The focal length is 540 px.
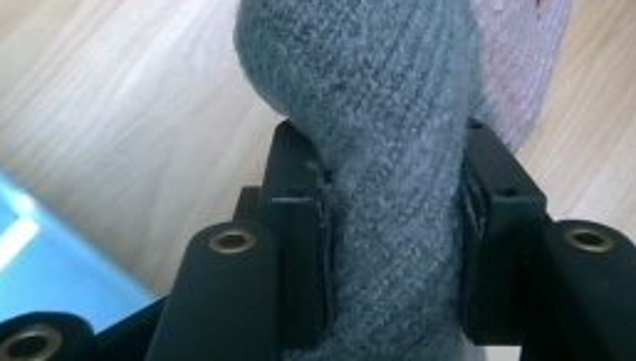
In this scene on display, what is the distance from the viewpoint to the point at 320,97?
8.7cm

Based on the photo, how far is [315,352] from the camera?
0.088m

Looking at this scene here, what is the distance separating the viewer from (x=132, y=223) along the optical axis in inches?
9.90

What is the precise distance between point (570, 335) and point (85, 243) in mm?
226

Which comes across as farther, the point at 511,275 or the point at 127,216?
the point at 127,216

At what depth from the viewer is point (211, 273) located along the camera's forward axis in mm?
71

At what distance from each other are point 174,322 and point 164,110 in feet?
0.714

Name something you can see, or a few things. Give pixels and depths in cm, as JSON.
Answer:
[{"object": "grey sock", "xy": [374, 58], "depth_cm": 8.4}]

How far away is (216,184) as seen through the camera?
0.259 m

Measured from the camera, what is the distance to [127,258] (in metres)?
0.248

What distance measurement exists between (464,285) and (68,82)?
23.9 centimetres

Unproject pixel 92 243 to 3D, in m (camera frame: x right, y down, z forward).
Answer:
(-0.102, 0.029, 0.248)

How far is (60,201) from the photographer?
25.2 cm

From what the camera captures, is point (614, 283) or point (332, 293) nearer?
point (614, 283)

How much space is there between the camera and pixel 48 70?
26.6 centimetres

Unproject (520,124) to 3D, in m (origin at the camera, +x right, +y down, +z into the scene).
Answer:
(0.056, -0.015, 0.146)

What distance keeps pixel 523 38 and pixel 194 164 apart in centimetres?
17.5
